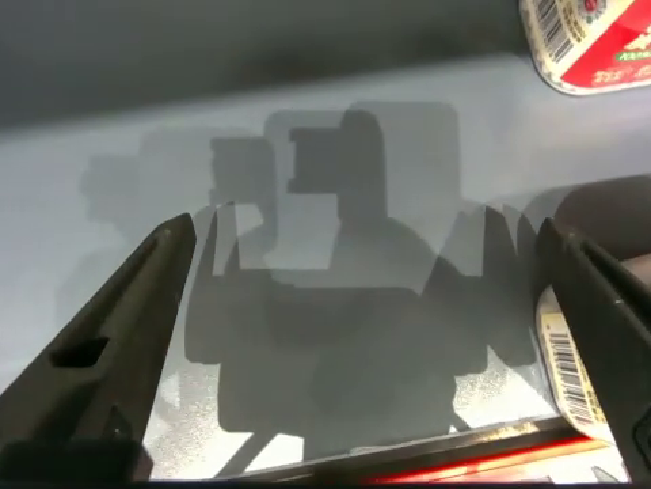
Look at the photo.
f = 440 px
Input: distance from camera to the spot at x=408, y=29? A rough figure will do. Reply in plain English.
Output: 17 cm from the camera.
Input: Camera-to-spot at x=107, y=234 range? A rough figure will do. Reply in plain English.
Output: It's about 16 cm away.
Input: Please tell me the depth of the spot at x=403, y=120 as seen from the camera. A rough figure will do. Reply in plain English.
Output: Looks like 16 cm.
Input: Say whether the spot at x=478, y=102 is located less than 8.3 cm from the camera that shot this. Answer yes or no.
Output: no
Input: What's the camera's distance to the spot at x=44, y=41? A rough figure will do. Reply in plain English.
Output: Estimated at 17 cm.
